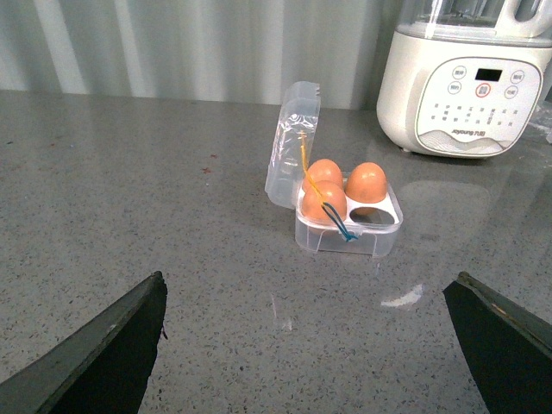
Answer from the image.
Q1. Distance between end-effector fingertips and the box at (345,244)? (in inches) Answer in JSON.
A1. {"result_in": 8.7}

